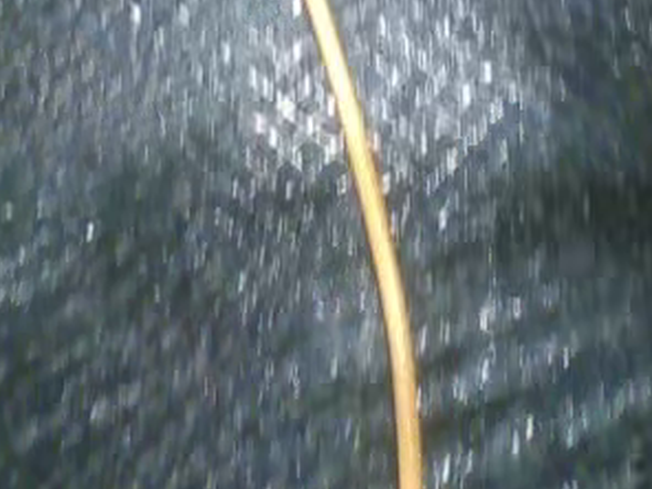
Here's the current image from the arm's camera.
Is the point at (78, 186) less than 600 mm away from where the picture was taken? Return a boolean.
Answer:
true
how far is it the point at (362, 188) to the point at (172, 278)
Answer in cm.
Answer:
They're about 5.8 cm apart.
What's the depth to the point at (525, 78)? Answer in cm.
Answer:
Depth: 37.6 cm.
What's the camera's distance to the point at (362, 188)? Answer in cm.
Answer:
It's 37.1 cm away.
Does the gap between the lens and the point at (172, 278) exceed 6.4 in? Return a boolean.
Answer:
true
